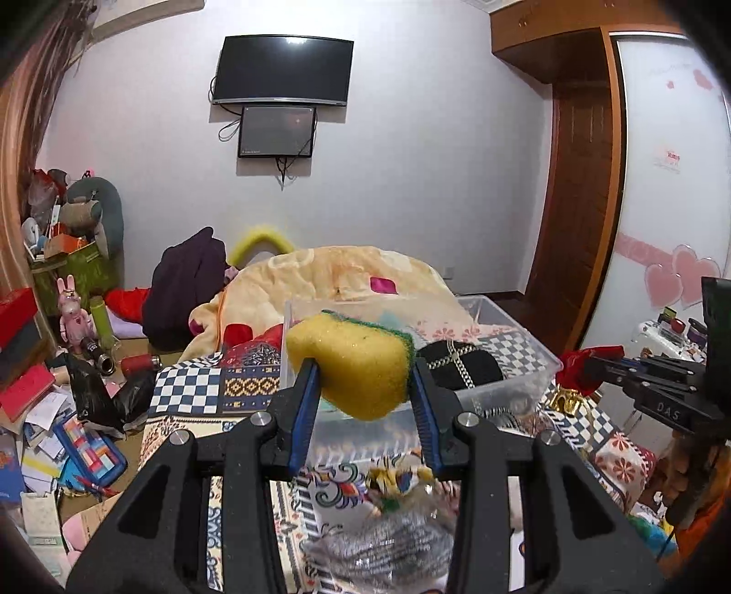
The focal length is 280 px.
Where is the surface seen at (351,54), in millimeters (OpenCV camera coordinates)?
(-85, -1344, 1137)

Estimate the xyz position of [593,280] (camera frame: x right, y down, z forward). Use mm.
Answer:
(1145, -76, 1075)

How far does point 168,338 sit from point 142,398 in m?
0.243

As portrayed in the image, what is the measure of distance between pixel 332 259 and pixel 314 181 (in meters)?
0.820

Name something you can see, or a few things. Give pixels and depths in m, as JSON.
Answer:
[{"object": "yellow sponge", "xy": [352, 360], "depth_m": 0.102}, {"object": "black bag", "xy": [461, 365], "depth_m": 0.267}]

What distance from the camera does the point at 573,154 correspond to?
1.556 meters

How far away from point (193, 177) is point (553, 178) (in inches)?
102.60

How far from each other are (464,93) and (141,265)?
2.365m

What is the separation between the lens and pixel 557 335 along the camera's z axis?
1.892 meters

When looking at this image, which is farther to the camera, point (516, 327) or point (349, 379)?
point (516, 327)

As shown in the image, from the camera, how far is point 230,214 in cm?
139.2

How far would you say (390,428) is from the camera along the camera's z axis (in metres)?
0.187

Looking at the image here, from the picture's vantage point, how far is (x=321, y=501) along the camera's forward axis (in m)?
0.175

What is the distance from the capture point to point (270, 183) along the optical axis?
1400 millimetres

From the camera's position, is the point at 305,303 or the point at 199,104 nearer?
the point at 305,303

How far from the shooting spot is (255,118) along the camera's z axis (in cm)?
116.0

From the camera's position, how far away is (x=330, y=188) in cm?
151.3

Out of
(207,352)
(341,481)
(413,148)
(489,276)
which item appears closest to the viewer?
(341,481)
